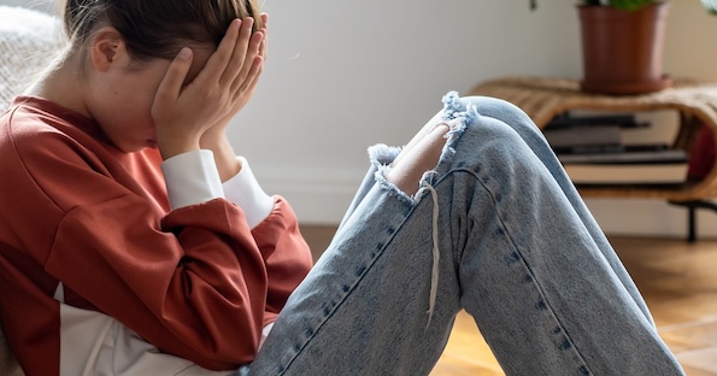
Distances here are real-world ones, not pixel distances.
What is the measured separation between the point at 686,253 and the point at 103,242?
6.40 feet

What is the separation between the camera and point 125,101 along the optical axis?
110 cm

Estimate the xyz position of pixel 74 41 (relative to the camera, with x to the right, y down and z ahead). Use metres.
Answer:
(-0.27, -0.14, 1.12)

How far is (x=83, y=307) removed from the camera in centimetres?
105

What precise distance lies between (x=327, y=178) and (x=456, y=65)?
42 centimetres

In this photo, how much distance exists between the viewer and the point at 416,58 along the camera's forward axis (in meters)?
2.94

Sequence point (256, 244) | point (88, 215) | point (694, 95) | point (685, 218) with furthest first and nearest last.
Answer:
1. point (685, 218)
2. point (694, 95)
3. point (256, 244)
4. point (88, 215)

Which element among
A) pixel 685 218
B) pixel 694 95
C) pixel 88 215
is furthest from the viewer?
pixel 685 218

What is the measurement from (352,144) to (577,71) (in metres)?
0.56

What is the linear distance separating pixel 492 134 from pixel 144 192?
1.07 ft

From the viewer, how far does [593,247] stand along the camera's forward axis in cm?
103

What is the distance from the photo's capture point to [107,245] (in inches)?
38.8

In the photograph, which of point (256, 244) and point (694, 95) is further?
point (694, 95)

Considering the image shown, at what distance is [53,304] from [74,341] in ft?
0.13

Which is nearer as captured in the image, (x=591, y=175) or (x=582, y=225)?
(x=582, y=225)

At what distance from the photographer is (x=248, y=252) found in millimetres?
1087

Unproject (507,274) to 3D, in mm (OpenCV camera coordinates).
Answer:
(124, 72, 1018)

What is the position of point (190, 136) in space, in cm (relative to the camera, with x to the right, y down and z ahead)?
(-15, -5, 110)

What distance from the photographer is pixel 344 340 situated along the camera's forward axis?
1.03m

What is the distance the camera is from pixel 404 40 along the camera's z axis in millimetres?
2935

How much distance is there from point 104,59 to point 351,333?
0.33m

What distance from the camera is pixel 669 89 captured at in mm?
2536

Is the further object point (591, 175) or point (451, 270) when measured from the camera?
point (591, 175)
